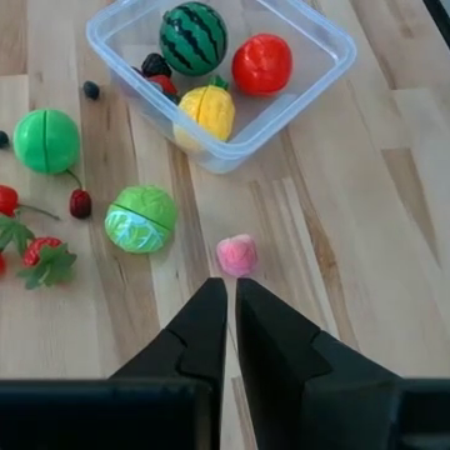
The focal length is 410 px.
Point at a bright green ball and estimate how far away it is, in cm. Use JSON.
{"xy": [45, 140], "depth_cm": 29.8}
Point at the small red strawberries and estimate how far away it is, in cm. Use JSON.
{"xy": [11, 244], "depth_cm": 30.4}
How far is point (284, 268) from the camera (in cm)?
32.3
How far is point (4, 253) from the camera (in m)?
0.300
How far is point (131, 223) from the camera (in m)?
0.283
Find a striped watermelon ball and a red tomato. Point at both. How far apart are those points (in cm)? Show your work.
Striped watermelon ball: pixel (194, 39), depth ≈ 33.9 cm
Red tomato: pixel (260, 63), depth ≈ 34.8 cm
Gap across the image ≈ 5.9 cm
Depth gap = 34.8 − 33.9 = 0.9 cm
Total distance = √(gap across the image² + depth gap²) = √(5.9² + 0.9²) = 6.0 cm
